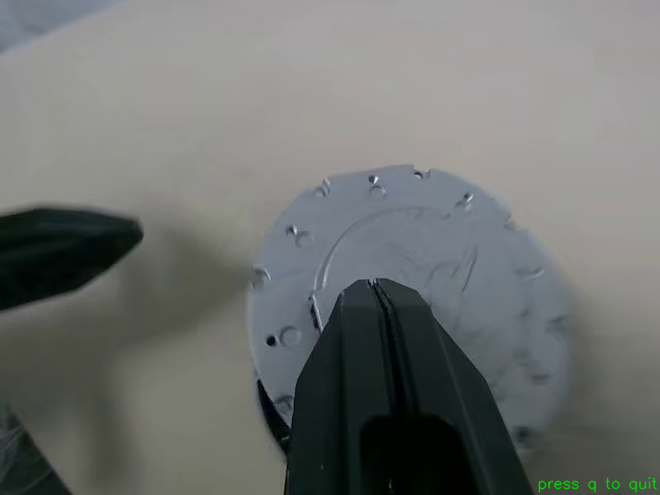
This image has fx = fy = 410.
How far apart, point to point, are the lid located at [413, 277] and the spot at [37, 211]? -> 14.1 cm
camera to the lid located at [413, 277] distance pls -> 10.5 cm
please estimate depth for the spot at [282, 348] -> 9.7 cm
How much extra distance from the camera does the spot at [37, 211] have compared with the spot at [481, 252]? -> 4.5 cm
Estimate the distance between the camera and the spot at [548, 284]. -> 10.3 cm
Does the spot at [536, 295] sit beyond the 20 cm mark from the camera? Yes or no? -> no
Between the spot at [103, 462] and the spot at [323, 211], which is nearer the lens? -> the spot at [323, 211]
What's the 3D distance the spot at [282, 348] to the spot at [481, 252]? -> 5.7 cm
